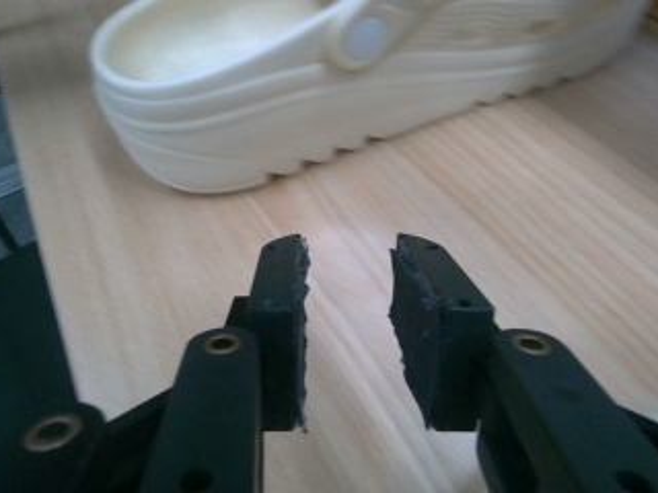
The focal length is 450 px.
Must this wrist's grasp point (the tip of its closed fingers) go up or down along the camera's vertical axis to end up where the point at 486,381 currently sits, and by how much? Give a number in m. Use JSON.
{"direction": "down", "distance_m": 0.017}

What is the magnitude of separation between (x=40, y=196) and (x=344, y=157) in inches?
5.47

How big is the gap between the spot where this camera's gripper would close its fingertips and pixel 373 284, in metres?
0.054

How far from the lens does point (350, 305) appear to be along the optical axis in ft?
0.526

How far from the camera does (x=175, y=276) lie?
17.0cm

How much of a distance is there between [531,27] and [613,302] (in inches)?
4.69

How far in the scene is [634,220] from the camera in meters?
0.176

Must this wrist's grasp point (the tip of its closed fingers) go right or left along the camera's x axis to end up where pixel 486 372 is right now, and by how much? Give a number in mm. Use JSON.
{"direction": "right", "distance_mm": 22}

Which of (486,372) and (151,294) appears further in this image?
(151,294)

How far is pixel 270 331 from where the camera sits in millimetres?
77

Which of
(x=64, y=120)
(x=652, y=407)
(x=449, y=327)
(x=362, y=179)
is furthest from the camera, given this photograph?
(x=64, y=120)

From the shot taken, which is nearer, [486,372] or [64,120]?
[486,372]

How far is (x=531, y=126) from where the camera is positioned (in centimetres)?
20.7

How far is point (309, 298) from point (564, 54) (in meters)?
0.166

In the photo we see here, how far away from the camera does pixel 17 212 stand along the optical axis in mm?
952

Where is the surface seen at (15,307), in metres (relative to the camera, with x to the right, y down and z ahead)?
(-0.172, 0.033, 0.236)

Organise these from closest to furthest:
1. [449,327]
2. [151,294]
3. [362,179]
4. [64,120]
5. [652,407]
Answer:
[449,327] → [652,407] → [151,294] → [362,179] → [64,120]

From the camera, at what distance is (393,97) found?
0.189m

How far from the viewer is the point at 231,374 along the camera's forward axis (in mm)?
65

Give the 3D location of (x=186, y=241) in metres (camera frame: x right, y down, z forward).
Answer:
(-0.058, -0.002, 0.179)

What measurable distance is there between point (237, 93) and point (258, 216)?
5.0 centimetres

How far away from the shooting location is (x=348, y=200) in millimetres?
187

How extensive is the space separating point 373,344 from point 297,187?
76 millimetres

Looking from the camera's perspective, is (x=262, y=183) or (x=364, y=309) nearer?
(x=364, y=309)

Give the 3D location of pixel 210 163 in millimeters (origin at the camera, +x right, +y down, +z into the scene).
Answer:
(-48, -33, 178)

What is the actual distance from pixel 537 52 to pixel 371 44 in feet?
0.289

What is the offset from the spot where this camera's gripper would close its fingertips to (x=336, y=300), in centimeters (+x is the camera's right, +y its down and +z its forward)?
(-0.2, 1.3, 4.9)
